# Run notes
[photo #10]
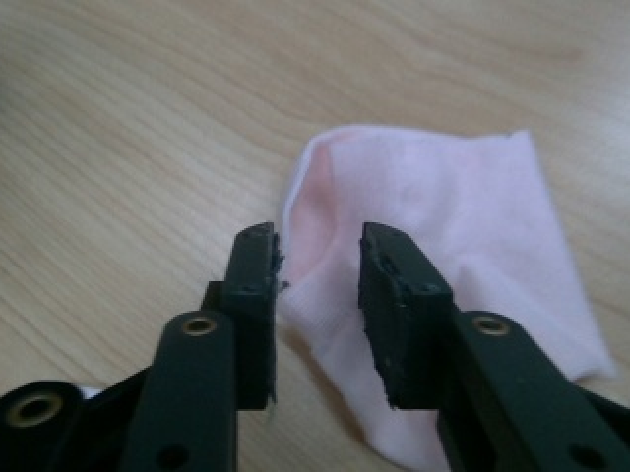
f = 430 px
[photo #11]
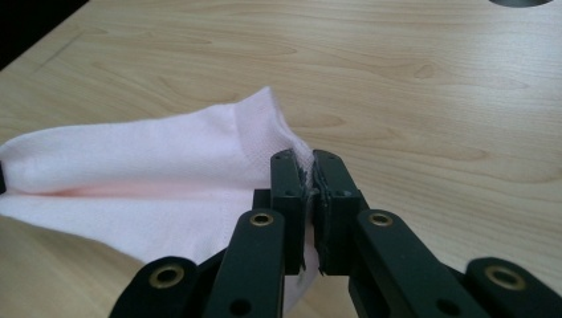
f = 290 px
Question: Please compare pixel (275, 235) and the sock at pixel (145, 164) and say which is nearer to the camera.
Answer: pixel (275, 235)

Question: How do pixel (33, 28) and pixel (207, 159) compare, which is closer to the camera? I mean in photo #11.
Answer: pixel (207, 159)

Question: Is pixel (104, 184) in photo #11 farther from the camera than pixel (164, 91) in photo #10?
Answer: nope

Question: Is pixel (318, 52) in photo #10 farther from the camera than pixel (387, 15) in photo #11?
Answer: nope

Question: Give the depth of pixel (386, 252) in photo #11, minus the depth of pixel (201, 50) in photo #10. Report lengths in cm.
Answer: -12.6

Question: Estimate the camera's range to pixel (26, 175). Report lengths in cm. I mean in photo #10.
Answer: 15.5

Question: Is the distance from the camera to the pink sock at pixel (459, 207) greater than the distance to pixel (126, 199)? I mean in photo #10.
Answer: nope

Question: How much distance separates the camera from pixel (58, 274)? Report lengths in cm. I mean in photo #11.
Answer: 18.3

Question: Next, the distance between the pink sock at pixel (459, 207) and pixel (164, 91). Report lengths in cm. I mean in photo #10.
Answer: 12.7

